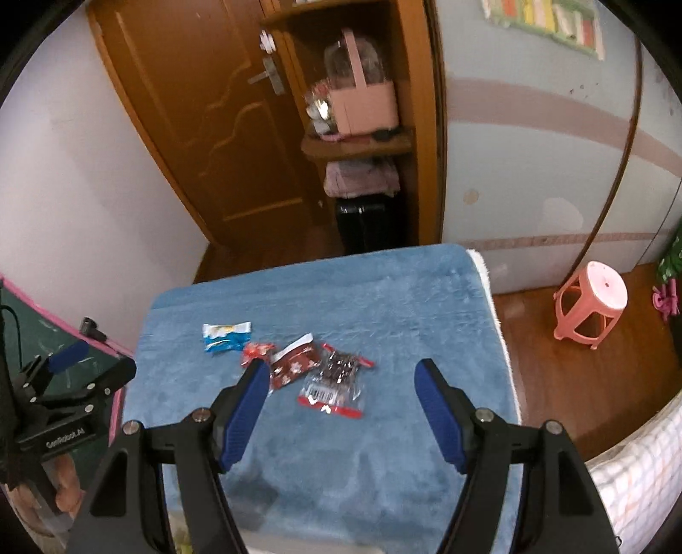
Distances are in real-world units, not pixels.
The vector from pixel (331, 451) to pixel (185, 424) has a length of 25.2 cm.
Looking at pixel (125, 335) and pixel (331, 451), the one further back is pixel (125, 335).
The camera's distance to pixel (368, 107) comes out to 56.1 cm.
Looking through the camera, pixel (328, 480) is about 24.7 cm away.
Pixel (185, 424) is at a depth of 6.6 cm.
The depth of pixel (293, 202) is 138.2 cm.
